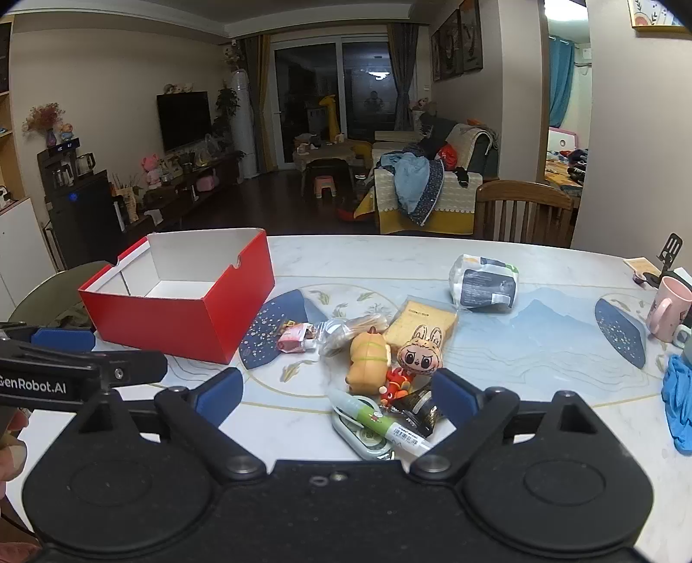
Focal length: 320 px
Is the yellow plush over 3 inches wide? No.
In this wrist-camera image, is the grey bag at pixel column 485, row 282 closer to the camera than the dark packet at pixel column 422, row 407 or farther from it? Farther.
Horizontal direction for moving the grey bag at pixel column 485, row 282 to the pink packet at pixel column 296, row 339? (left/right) Left.
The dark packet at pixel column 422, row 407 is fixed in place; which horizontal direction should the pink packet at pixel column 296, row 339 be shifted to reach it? Right.
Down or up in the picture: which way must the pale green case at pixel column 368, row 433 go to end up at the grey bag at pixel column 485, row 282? Up.
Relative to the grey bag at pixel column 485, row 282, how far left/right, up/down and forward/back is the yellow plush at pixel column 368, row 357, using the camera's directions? Left by 7.7 inches, down by 3.5 inches, back by 4.6 inches.
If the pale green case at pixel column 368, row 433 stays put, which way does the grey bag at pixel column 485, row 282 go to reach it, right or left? Left.
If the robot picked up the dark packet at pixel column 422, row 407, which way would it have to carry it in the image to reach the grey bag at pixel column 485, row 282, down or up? Up.
